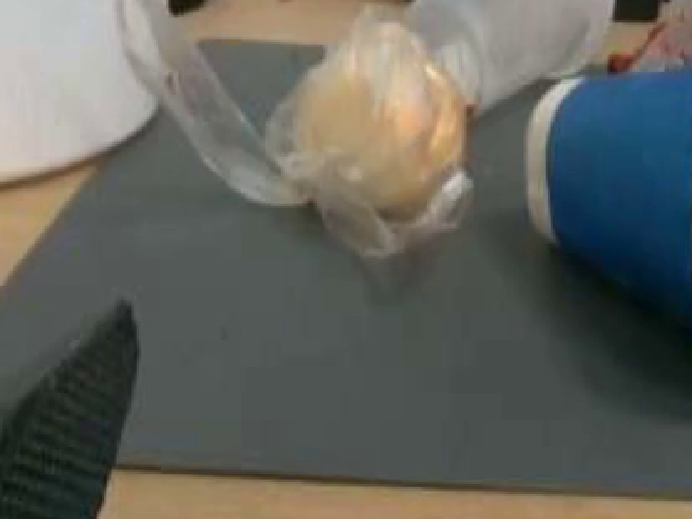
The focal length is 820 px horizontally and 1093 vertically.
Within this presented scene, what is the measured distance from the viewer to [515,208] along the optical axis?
1.186ft

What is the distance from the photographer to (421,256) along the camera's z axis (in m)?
0.32

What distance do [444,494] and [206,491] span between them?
0.06m

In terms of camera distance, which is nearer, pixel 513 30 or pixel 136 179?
pixel 136 179

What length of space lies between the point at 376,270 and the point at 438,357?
5.4 cm

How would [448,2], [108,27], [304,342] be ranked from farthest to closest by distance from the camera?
[448,2]
[108,27]
[304,342]

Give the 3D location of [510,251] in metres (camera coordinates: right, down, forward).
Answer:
(0.067, -0.002, 0.327)

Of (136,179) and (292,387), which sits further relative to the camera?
(136,179)

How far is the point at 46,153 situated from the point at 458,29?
0.684ft

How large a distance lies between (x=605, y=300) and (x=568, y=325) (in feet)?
0.08

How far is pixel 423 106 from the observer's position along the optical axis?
323mm

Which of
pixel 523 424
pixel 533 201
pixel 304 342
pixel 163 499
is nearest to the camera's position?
pixel 163 499

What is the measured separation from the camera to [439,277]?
1.017ft

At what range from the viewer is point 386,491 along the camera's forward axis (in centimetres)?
21.5

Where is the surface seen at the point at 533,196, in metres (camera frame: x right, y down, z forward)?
(0.075, -0.019, 0.321)

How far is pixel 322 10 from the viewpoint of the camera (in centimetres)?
68.5

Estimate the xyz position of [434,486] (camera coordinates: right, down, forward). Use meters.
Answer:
(0.024, 0.045, 0.216)

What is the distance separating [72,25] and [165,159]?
64mm

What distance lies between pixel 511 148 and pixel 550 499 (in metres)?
0.23

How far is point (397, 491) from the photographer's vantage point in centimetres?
21.5

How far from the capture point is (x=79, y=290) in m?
0.29

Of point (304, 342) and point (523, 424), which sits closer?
point (523, 424)

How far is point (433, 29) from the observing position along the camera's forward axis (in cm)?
43.1
